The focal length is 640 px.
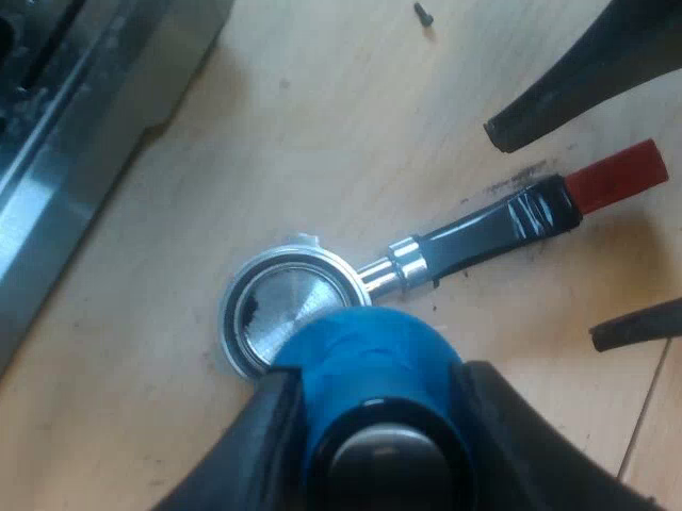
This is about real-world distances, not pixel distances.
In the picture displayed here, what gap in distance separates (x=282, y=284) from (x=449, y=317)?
79 mm

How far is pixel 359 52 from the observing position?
318 millimetres

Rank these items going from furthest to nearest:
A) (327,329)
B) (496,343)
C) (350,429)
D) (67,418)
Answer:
1. (496,343)
2. (67,418)
3. (327,329)
4. (350,429)

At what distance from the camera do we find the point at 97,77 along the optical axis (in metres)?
0.243

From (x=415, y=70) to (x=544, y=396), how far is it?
16.6cm

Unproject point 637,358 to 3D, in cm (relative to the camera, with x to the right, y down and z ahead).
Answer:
(13.1, 3.9, 29.6)

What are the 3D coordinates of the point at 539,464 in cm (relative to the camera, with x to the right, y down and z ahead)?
(2.4, 2.4, 8.1)

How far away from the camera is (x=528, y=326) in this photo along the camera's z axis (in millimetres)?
294

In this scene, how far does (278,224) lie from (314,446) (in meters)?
0.207

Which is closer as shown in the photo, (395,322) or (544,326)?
(395,322)

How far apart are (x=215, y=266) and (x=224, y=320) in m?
0.036

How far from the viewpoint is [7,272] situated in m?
0.231

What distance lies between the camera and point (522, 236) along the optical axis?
284 mm

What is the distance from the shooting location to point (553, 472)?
7.9 cm

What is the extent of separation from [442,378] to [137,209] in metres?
0.200

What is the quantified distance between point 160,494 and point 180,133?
24.6 cm

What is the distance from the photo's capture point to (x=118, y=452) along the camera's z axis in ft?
0.871

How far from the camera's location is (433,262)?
10.86 inches

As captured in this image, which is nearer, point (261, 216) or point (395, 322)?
point (395, 322)

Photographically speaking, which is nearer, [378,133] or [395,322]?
[395,322]

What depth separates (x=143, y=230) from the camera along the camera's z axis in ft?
0.942

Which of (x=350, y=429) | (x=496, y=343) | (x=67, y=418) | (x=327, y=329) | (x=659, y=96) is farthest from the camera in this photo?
(x=659, y=96)

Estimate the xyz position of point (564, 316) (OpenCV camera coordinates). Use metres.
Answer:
(0.098, 0.021, 0.297)
